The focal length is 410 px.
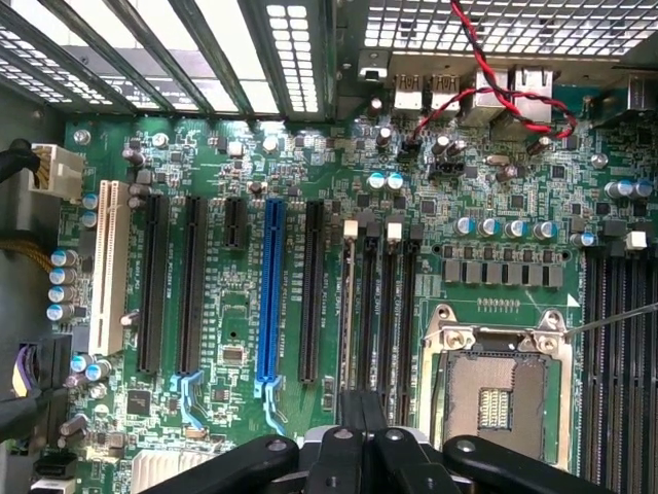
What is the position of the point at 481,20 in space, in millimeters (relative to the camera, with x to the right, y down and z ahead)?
(58, -88, 152)

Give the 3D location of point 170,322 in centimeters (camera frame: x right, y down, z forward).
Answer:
(-8.2, 3.7, 20.9)

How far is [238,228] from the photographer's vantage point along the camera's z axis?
203 mm

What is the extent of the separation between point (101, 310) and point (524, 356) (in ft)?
0.70

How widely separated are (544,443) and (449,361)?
0.206ft

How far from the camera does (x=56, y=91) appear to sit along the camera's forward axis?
188 mm

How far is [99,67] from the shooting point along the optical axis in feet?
0.54

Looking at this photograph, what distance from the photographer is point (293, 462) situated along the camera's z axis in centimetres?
9.4

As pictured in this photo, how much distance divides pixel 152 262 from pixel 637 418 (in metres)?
0.26

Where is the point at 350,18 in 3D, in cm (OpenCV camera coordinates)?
(0.8, -8.9, 15.3)

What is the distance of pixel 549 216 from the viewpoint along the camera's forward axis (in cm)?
20.8

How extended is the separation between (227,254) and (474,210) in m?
0.13

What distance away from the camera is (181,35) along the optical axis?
138 millimetres

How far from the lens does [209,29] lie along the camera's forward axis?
0.13 m

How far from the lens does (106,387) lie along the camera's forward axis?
209 millimetres

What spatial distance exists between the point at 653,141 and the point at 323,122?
0.17 meters

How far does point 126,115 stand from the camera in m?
0.21

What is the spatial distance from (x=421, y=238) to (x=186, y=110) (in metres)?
0.14
